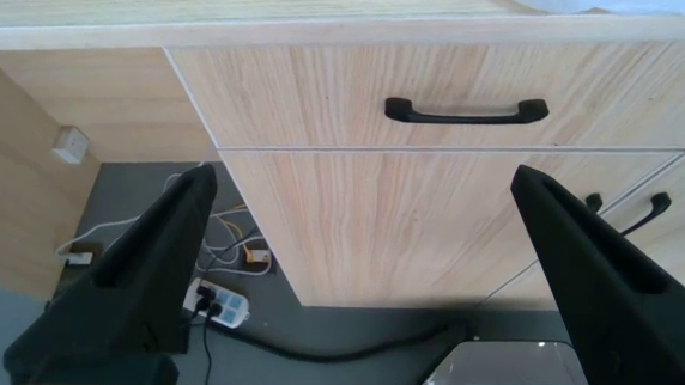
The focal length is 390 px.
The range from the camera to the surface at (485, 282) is 76.4 centimetres.
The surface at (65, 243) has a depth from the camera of 105.0 centimetres.
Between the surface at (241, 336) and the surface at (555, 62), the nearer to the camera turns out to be the surface at (555, 62).
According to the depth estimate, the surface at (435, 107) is 31.0 centimetres from the camera.
